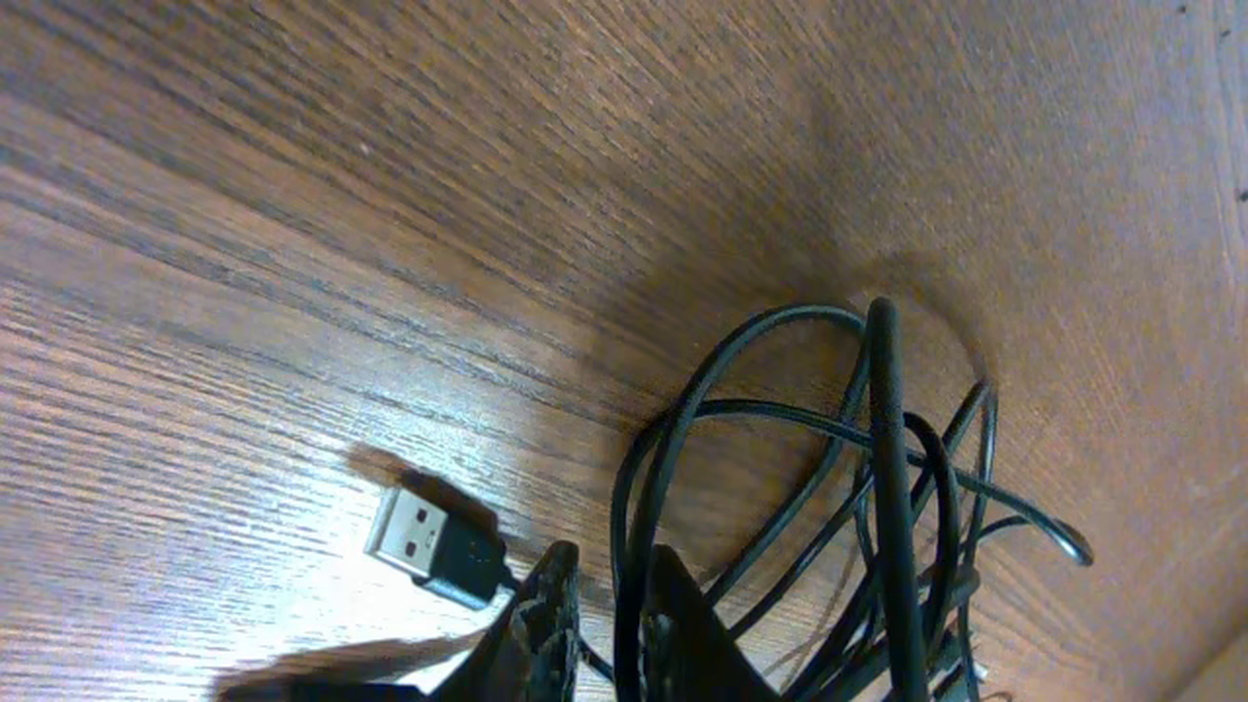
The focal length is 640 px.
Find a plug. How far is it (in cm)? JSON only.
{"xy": [426, 543], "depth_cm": 11.6}
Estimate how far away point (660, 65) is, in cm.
9.8
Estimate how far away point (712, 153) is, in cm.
11.0
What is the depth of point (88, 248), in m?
0.08
